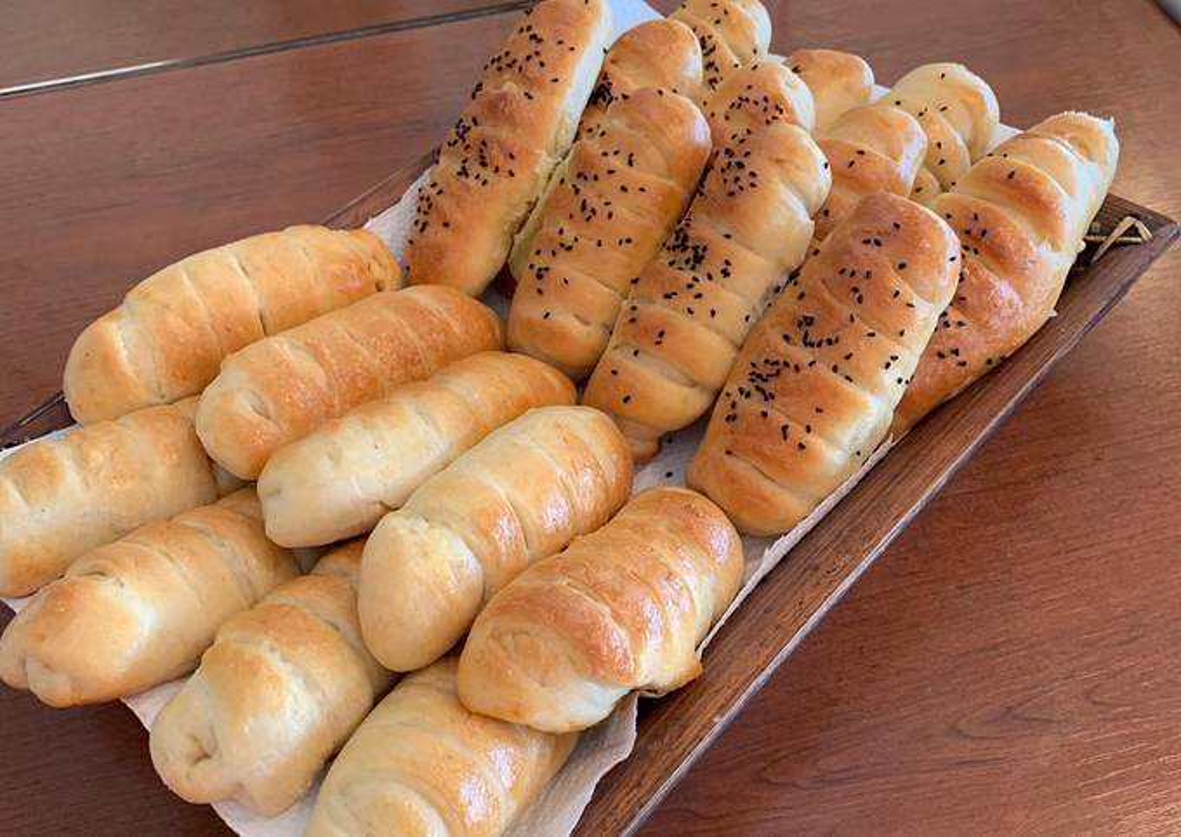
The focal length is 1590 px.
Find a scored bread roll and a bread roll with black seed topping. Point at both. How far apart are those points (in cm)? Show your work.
Scored bread roll: pixel (216, 315), depth ≈ 56.4 cm
Bread roll with black seed topping: pixel (827, 365), depth ≈ 53.0 cm
Offset across the image ≈ 21.2 cm
Depth offset = 56.4 − 53.0 = 3.4 cm
Distance = √(offset across the image² + depth offset²) = √(21.2² + 3.4²) = 21.5 cm
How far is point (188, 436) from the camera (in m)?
0.541
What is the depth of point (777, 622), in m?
0.498
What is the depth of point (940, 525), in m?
0.569
